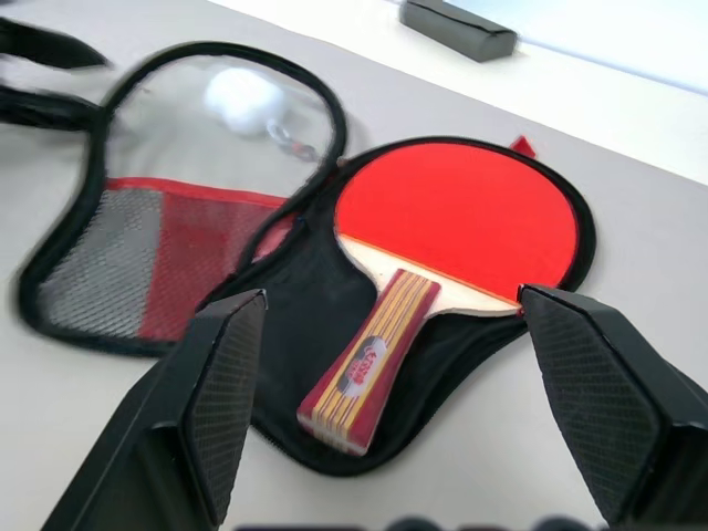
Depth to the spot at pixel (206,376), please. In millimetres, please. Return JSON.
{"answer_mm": 67}
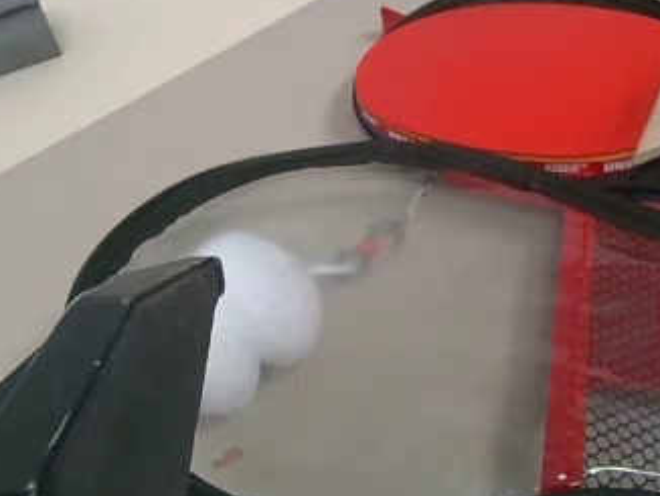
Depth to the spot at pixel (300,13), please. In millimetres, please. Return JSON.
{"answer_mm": 523}
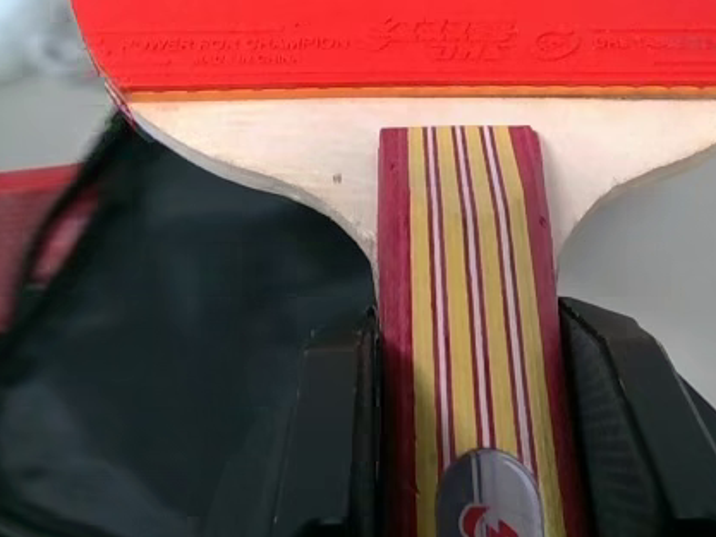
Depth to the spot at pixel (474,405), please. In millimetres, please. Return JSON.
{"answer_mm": 78}
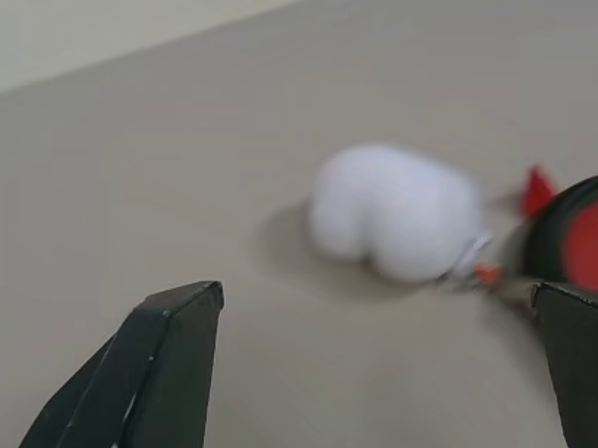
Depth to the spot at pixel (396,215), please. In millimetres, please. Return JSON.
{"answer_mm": 224}
